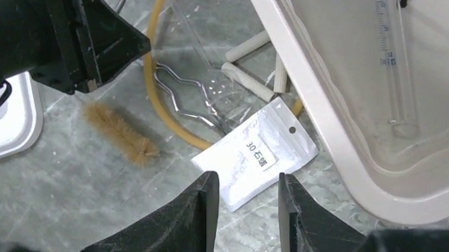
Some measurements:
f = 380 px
Moving the blue-capped tube at [391, 50] only sideways to close the gap with the white packet at [257, 156], does it go left or right?
left

In a copy of this image mirrored top-to-bottom, is the blue-capped tube at [391, 50] to the right or left of the white packet at [257, 156]?
right

When the gripper slides sideways to push the brown brush at [118, 132], which side of the gripper leads, right or left, from the camera's view?
left

